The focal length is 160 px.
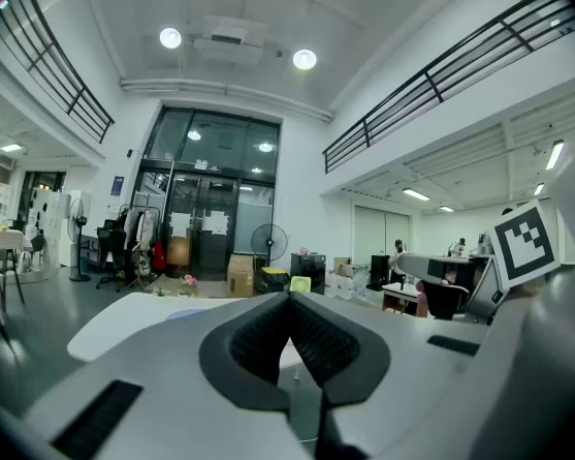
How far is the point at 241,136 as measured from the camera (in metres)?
4.16

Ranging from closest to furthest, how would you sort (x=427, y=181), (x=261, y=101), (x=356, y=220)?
(x=427, y=181) → (x=261, y=101) → (x=356, y=220)

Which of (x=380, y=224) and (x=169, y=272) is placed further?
(x=380, y=224)

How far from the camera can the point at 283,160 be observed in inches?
166.57

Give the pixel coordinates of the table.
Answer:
[115,315]

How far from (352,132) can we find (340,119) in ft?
3.38

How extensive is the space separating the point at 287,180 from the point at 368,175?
2139mm

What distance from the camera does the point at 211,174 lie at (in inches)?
148.54

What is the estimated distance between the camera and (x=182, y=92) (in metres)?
3.15

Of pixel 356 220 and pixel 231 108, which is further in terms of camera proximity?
pixel 356 220

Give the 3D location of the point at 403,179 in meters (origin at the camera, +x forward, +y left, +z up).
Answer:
(3.327, -2.944, 1.232)

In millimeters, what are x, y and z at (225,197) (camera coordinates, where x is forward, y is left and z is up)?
(3944, 1644, 831)

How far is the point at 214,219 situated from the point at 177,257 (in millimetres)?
1369

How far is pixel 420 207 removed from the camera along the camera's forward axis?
585.0cm

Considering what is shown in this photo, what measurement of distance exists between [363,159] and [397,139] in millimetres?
865

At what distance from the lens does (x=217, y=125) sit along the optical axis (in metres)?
3.92

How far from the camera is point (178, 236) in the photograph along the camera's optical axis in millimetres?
3524

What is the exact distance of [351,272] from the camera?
4.16 metres
